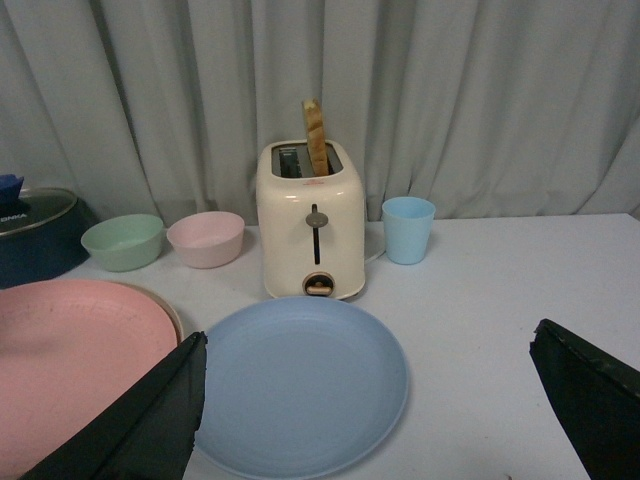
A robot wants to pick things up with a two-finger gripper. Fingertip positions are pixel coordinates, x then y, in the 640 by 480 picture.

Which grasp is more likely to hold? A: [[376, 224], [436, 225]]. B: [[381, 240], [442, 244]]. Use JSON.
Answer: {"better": "A", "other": "misses"}

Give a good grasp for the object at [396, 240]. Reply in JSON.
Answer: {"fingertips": [[376, 219], [437, 226]]}

